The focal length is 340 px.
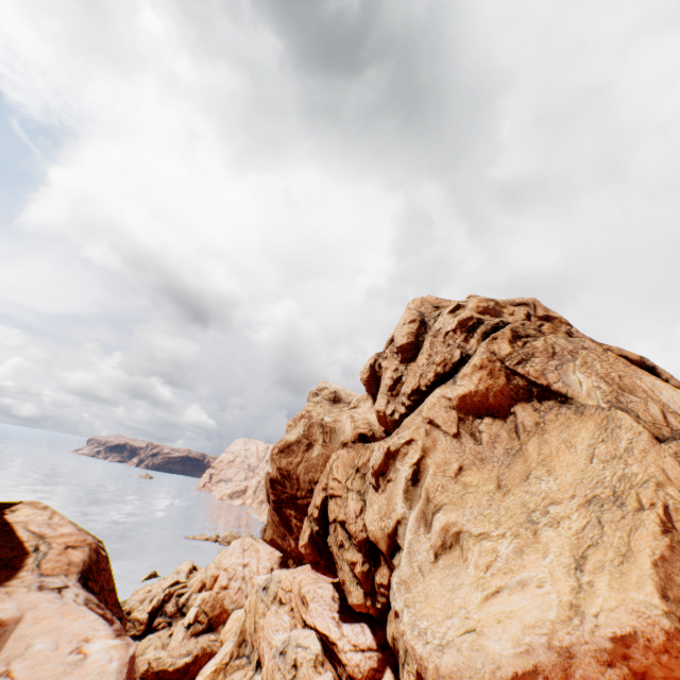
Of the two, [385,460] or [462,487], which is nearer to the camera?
[462,487]

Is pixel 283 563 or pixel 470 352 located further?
pixel 283 563

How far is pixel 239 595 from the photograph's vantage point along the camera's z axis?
40.7m

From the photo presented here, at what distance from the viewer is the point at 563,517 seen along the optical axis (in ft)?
44.5

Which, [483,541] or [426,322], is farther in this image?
[426,322]

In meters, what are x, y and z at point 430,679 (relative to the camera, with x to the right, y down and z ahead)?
(2.78, 10.38, 10.40)

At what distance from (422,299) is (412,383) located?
9.79 meters

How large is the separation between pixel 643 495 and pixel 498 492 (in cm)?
517

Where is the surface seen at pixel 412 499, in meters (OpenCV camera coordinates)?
(3.48, 7.64, 16.23)

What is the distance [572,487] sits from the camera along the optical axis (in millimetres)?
14578

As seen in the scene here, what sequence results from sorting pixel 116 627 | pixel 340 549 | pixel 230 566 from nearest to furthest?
pixel 116 627 < pixel 340 549 < pixel 230 566

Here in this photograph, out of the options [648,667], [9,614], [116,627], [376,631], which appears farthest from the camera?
[376,631]

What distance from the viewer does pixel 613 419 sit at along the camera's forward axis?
666 inches

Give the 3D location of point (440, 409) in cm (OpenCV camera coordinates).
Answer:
(574, 398, 1942)

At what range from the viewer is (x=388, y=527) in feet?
53.6

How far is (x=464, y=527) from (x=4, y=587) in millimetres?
19707

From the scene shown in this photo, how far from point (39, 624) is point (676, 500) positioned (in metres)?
25.6

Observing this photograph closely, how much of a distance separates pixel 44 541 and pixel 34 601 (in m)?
4.33

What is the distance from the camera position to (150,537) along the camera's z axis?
75562mm

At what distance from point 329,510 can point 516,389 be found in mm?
13580

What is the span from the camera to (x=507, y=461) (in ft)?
56.6

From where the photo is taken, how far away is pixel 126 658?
45.5 ft

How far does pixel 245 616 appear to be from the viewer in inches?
1388
